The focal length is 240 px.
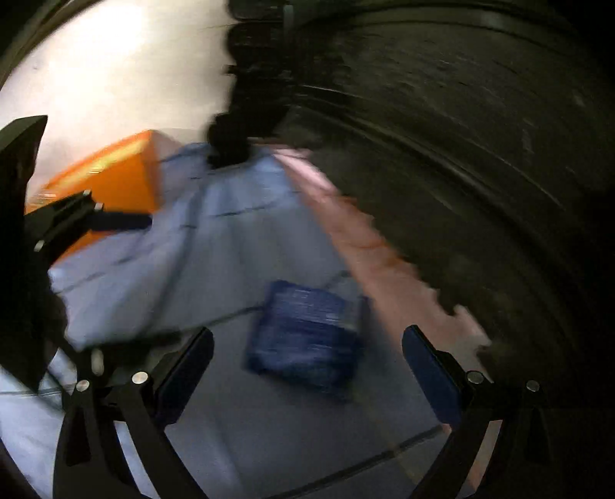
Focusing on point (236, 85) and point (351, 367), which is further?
point (236, 85)

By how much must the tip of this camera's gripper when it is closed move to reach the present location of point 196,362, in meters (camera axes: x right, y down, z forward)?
(-0.048, 0.007, -0.043)

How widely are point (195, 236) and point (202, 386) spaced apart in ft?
0.622

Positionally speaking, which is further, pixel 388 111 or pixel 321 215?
pixel 321 215

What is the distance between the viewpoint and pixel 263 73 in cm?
33.9

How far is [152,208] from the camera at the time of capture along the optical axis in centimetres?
31.2

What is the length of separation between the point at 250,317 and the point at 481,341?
22.1 centimetres

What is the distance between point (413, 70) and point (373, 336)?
0.257m

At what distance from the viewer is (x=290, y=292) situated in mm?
187

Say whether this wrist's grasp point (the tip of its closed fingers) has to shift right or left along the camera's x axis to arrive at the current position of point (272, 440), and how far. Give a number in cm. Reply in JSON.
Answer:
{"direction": "left", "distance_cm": 2.6}

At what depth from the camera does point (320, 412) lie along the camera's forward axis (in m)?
0.146

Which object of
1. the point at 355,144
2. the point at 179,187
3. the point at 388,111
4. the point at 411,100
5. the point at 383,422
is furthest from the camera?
the point at 179,187

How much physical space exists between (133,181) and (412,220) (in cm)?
36.6

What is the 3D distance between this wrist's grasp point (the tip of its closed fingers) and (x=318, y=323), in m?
0.033

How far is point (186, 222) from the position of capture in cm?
30.1

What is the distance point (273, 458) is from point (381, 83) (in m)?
0.365

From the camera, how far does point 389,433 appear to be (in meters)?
0.130

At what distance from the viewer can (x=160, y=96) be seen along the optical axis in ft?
1.117

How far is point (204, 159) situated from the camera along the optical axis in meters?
0.439

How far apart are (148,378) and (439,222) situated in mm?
211

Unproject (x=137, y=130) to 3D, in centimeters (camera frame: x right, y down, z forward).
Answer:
(-37.6, -28.7, 36.6)

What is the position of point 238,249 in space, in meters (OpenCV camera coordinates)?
(-0.079, -0.012, 0.263)

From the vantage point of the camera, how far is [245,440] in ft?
0.424

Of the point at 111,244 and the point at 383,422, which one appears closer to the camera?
the point at 383,422

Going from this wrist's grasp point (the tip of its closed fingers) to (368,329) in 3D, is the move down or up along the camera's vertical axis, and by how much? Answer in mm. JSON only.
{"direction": "down", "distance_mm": 22}

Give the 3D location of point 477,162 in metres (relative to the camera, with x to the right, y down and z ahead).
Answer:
(0.137, -0.079, 0.144)

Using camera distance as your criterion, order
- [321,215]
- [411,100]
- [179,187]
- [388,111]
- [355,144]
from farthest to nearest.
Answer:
[179,187]
[321,215]
[355,144]
[388,111]
[411,100]
